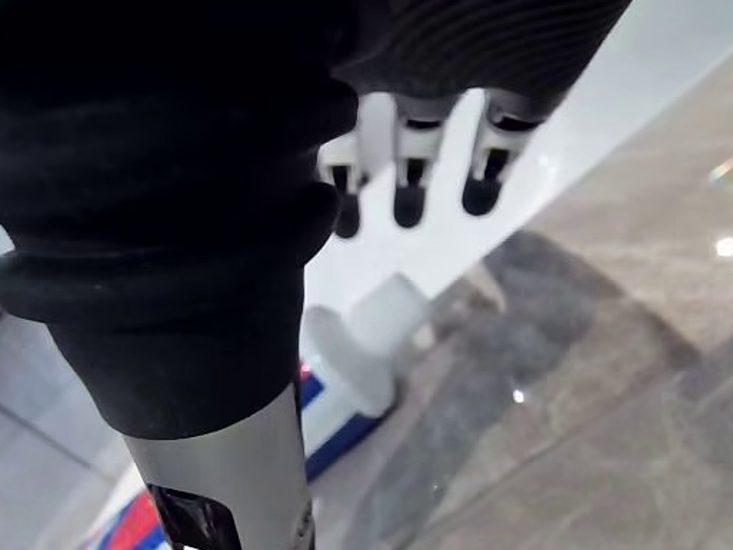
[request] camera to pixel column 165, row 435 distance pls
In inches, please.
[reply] Roughly 2.8 inches
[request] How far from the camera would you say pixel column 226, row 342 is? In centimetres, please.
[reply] Roughly 6.5 centimetres
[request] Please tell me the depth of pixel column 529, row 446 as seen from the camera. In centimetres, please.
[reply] Roughly 12.7 centimetres
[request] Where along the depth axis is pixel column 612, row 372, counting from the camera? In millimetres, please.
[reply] Roughly 123 millimetres
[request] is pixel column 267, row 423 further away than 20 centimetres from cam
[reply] No
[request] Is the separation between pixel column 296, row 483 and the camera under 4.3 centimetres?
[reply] No
